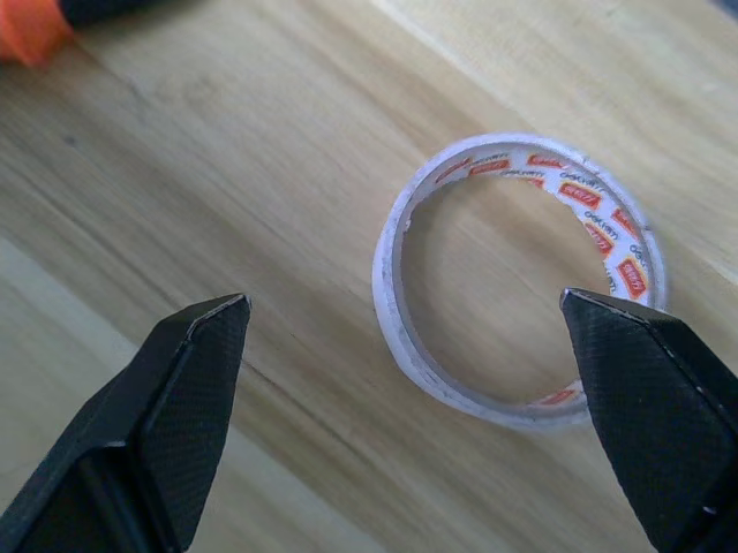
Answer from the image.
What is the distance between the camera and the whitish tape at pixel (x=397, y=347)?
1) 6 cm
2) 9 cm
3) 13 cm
3) 13 cm
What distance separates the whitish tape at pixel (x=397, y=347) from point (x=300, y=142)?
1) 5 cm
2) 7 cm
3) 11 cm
2) 7 cm
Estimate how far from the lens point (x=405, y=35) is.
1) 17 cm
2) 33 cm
1) 17 cm
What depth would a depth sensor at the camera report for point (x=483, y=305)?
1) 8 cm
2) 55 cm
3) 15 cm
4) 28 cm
3) 15 cm
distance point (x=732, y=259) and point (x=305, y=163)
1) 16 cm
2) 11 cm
1) 16 cm
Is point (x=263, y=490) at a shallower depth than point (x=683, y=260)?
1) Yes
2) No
1) Yes
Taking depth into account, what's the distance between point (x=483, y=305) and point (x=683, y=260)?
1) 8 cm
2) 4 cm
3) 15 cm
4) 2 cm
1) 8 cm
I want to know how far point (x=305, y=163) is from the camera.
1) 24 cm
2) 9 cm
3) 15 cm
3) 15 cm
